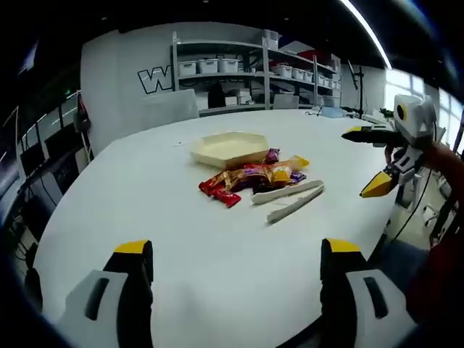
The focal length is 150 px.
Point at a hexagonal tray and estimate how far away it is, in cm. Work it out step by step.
Position in the image: (234, 148)
Edges: (193, 157), (267, 142)
Apparent size = sqrt((267 - 193)^2 + (157 - 142)^2) = 76 px
Physical size: about 19.9 cm
Distance = focal length * physical size / apparent size = 150 * 19.9 / 76 = 39.3 cm
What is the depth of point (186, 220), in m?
0.213
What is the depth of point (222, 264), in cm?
15.0
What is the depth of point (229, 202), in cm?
23.3
